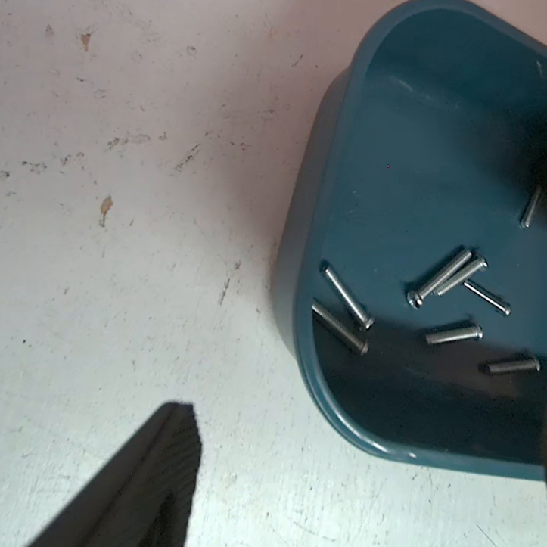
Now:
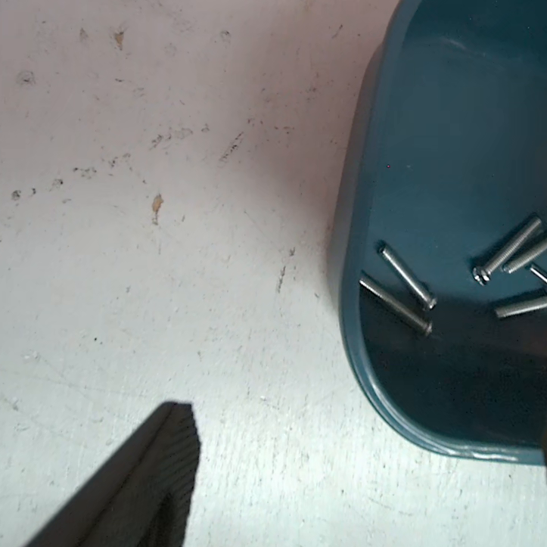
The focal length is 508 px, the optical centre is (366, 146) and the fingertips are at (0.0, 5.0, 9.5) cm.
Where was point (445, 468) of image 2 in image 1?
[370, 491]
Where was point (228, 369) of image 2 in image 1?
[162, 381]
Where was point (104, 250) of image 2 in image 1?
[45, 248]
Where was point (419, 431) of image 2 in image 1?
[367, 437]
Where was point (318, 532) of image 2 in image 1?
out of view
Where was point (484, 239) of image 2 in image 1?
[419, 266]
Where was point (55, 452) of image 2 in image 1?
out of view
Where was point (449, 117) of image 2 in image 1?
[393, 149]
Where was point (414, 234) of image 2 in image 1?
[355, 256]
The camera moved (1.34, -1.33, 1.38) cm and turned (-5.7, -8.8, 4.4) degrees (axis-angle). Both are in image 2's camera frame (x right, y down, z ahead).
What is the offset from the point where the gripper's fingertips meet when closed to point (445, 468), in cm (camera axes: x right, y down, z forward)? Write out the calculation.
Same point in image 1: (370, 491)
Lens distortion: small
Without the rotation = (370, 491) rotated by (5.7, 8.8, -4.4) degrees = (470, 422)
Disparity in y = 422 − 468 = -46 px
Pixels from centre = 422 − 146 = 276 px
Depth = (focal length × move down − pixels from centre × move ahead) / disparity = (508 × (-1.33) − 276 × 1.38) / (-46) = (-675.64 − 380.88) / (-46) = -1056.52 / (-46) = 23.0 cm
Right of the camera ≈ 3.6 cm
Down from the camera ≈ 13.7 cm
From the fingertips = (right, down, depth) − fingertips = (3.6, 13.7, 23.0) − (0.0, 5.0, 9.5) = (3.6, 8.7, 13.5) cm
Between the fingers? no
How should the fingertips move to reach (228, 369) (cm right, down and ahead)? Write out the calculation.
Same point in image 1: (162, 381)
Lens distortion: small
Without the rotation = (162, 381) rotated by (5.7, 8.8, -4.4) degrees = (269, 324)
Disparity in y = 324 − 369 = -45 px
Pixels from centre = 324 − 146 = 178 px
Depth = (focal length × move down − pixels from centre × move ahead) / disparity = (508 × (-1.33) − 178 × 1.38) / (-45) = (-675.64 − 245.64) / (-45) = -921.28 / (-45) = 20.5 cm
Right of the camera ≈ -5.6 cm
Down from the camera ≈ 8.4 cm
From the fingertips = (right, down, depth) − fingertips = (-5.6, 8.4, 20.5) − (0.0, 5.0, 9.5) = (-5.6, 3.4, 11.0) cm
Between the fingers? no
